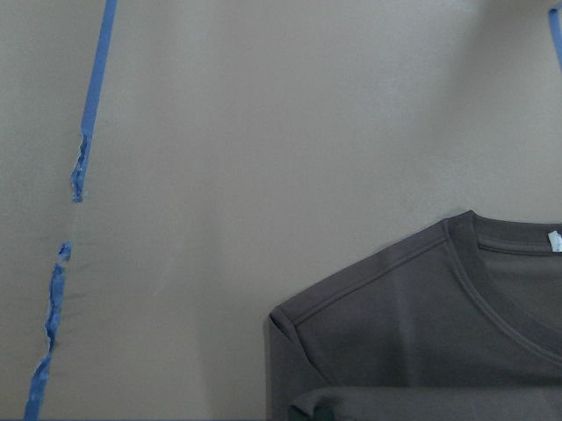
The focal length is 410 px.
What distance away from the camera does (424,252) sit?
0.940 ft

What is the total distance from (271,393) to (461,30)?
34.1 cm

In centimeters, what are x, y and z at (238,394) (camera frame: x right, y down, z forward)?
(-2.7, 11.3, 25.4)

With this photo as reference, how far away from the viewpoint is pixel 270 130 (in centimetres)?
32.0

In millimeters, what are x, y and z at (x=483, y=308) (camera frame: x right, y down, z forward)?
(136, 64, 275)

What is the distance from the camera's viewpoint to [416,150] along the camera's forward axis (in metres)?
0.319

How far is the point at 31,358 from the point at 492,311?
301 mm

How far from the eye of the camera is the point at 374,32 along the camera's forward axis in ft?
1.178

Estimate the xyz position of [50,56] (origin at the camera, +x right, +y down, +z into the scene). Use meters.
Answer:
(-0.190, -0.129, 0.335)

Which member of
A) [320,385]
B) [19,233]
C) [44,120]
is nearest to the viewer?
[320,385]

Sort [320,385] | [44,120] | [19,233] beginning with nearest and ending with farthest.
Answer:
[320,385], [19,233], [44,120]

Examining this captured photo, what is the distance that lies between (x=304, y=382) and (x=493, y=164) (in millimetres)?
217

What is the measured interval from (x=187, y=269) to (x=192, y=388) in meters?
0.076

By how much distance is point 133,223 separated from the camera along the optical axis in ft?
0.948

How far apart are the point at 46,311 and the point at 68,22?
244 mm

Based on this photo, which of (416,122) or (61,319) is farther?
(416,122)

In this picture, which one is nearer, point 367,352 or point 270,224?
point 367,352

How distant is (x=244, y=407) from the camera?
0.824 ft

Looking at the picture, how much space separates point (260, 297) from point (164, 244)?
7.7cm

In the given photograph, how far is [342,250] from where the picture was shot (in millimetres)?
288

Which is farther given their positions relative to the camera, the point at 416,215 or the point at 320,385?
the point at 416,215

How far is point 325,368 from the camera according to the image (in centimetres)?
26.1

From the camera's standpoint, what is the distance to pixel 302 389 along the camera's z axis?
0.254 m
